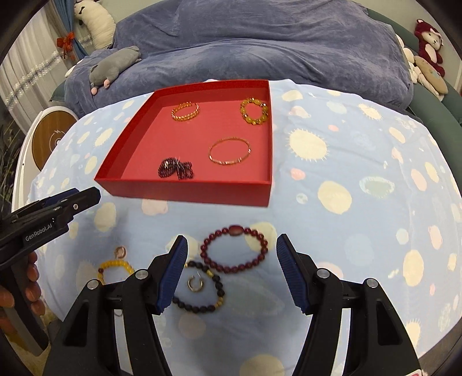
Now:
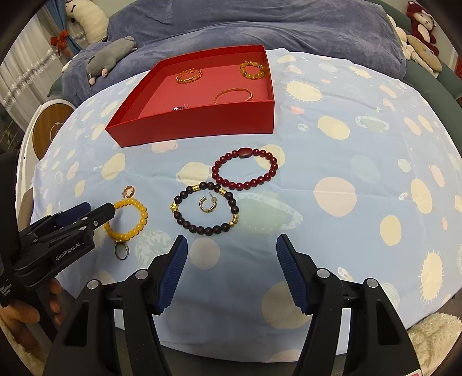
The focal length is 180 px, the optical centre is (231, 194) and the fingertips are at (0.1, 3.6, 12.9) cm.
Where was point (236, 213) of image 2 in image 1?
[221, 296]
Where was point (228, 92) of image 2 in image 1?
[225, 141]
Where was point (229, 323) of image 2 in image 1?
out of view
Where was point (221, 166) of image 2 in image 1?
[210, 243]
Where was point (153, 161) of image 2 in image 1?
[143, 223]
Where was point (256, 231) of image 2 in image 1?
[240, 314]
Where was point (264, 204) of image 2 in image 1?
[249, 290]
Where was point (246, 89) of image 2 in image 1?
[244, 139]
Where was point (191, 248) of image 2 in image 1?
[179, 321]
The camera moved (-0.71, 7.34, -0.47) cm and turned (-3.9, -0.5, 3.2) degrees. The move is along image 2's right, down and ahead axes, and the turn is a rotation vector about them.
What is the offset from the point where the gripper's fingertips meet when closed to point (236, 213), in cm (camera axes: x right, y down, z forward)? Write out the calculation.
In image 1: (221, 296)
Lens distortion: too large to triangulate
Estimated depth ≈ 16.9 cm
Right of the camera = (x - centre x) × depth / focal length = (236 - 231) × 16.9 / 180 = 0.5 cm
Down from the camera = (y - centre y) × depth / focal length = (213 - 194) × 16.9 / 180 = 1.8 cm
From the fingertips = (right, down, depth) - fingertips = (0.5, 1.8, 16.9) - (0.1, 3.6, 12.9) = (0.4, -1.8, 4.0) cm
Would closing now pinch that exact spot? no
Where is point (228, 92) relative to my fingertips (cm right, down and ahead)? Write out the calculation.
In image 1: (225, 141)
Lens distortion: too large to triangulate
Estimated depth ≈ 26.7 cm
Right of the camera ≈ -0.6 cm
Down from the camera ≈ -17.3 cm
From the fingertips = (right, down, depth) - fingertips = (-0.6, -17.3, 26.7) - (0.1, 3.6, 12.9) = (-0.7, -20.9, 13.8) cm
Would closing now pinch that exact spot? no
